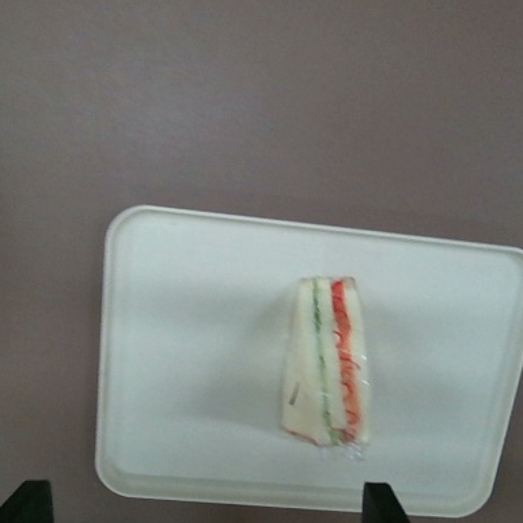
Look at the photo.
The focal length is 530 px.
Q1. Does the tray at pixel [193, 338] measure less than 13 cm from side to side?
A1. no

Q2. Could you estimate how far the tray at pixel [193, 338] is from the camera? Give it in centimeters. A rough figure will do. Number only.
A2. 47

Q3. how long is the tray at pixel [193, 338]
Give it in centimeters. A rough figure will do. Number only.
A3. 39

